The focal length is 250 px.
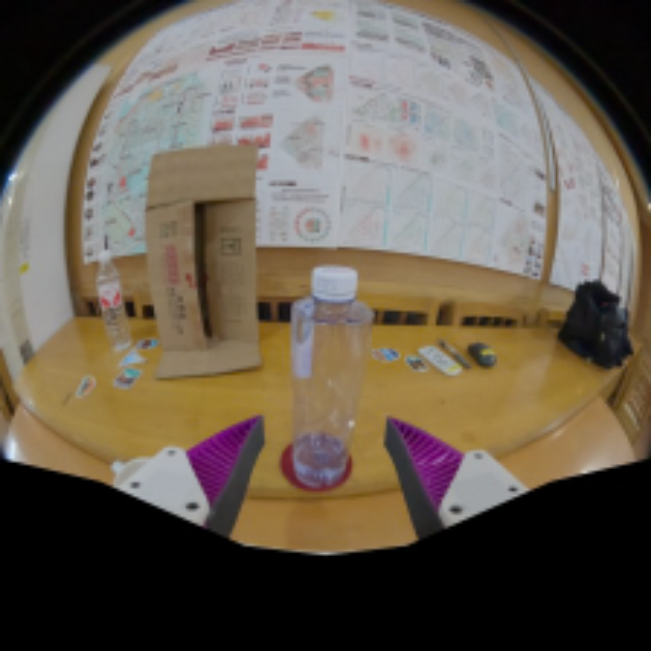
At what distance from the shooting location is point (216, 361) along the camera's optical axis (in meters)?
0.451

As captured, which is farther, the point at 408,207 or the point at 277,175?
the point at 408,207

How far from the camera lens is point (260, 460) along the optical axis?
27.9 cm

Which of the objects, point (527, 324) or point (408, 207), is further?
point (527, 324)

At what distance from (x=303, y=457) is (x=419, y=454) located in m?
0.162

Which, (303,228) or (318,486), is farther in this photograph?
(303,228)

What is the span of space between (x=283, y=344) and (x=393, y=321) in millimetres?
351

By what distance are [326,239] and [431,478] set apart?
59.1 centimetres

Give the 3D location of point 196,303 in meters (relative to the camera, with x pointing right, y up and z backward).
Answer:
(-0.244, 0.039, -0.434)

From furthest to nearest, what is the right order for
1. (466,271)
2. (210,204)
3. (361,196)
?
1. (466,271)
2. (361,196)
3. (210,204)

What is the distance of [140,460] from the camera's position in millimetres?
186

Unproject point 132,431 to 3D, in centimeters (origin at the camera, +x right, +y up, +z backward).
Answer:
(-28.8, -15.9, -26.5)

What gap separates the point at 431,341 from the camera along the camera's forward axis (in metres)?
0.612

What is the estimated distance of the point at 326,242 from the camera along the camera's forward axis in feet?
2.002

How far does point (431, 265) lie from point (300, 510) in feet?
2.213

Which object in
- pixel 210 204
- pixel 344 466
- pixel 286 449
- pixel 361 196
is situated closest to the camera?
pixel 344 466

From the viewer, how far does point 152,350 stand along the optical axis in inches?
18.28

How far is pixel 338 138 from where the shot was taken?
499 mm

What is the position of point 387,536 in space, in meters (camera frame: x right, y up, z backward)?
(0.077, -0.262, -0.222)

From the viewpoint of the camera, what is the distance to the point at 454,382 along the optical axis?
455mm

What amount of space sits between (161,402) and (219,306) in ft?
0.772

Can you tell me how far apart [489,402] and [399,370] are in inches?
7.81

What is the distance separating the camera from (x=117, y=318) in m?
0.411
